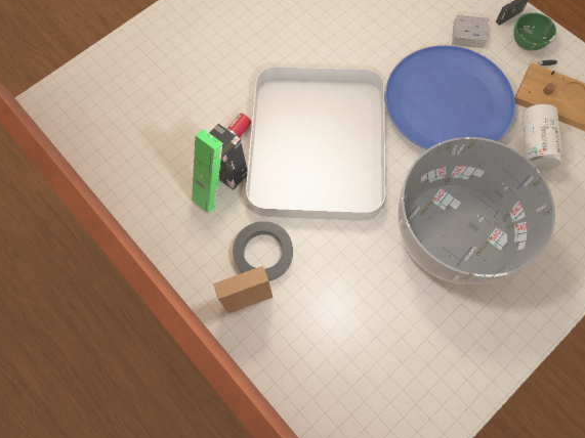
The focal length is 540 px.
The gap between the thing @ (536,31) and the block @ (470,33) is 5.6 cm.
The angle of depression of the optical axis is 70 degrees.
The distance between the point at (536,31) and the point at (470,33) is 15.6 cm.
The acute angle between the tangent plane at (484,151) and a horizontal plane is 86 degrees.
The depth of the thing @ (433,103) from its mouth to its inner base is 2.3 cm.
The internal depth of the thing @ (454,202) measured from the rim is 14.5 cm.
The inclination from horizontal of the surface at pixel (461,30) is 1 degree.
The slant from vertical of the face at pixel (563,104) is 89 degrees.
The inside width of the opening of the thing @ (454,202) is 24.9 cm.
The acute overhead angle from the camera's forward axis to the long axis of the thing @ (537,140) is 9 degrees.
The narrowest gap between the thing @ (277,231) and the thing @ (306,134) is 1.8 cm.
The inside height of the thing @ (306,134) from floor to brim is 4.4 cm.
